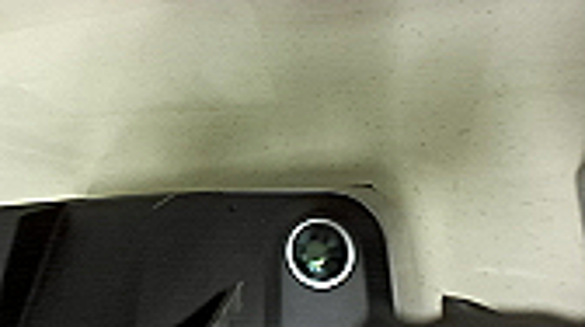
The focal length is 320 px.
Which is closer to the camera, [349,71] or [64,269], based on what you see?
[64,269]

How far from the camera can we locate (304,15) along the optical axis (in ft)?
2.128

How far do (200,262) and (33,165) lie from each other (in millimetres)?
755

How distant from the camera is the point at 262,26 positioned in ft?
2.209

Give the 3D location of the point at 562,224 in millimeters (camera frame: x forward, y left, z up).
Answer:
(431, -371, -85)

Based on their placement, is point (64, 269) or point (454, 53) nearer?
point (64, 269)

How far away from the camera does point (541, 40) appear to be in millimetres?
512

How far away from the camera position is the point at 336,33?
24.35 inches

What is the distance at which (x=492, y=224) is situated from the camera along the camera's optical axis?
0.456 m

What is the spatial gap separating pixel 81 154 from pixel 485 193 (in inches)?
32.79

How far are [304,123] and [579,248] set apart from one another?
1.453 ft

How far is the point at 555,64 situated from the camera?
19.60 inches

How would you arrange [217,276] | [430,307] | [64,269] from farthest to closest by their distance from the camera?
1. [430,307]
2. [64,269]
3. [217,276]

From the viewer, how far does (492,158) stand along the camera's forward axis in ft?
1.574

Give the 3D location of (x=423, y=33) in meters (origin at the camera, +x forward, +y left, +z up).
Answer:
(0.569, -0.237, 0.235)

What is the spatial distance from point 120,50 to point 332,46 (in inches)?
21.11

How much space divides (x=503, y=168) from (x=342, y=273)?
0.371 meters

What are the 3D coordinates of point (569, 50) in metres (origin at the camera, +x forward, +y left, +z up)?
(0.497, -0.439, 0.178)

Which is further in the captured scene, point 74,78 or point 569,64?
point 74,78

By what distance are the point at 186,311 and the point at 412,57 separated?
531mm

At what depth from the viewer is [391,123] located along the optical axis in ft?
1.788

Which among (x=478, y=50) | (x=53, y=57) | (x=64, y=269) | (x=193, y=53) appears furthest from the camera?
(x=53, y=57)

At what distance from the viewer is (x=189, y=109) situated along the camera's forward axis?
0.680m
